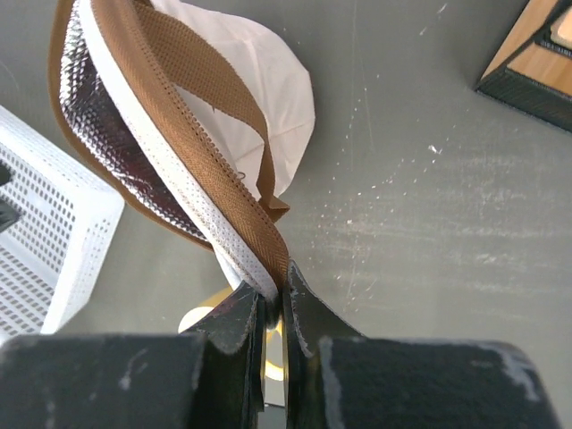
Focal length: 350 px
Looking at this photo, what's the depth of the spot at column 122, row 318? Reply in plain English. That's 50.7 cm.
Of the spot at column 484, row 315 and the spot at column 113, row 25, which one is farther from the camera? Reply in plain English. That would be the spot at column 484, row 315.
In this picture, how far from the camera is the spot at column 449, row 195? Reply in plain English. Close to 33.4 cm.
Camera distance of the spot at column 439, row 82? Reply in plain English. Approximately 31.8 cm.
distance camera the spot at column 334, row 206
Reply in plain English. The spot at column 334, row 206 sits about 37.2 cm away.
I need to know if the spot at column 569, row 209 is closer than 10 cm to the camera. Nope.
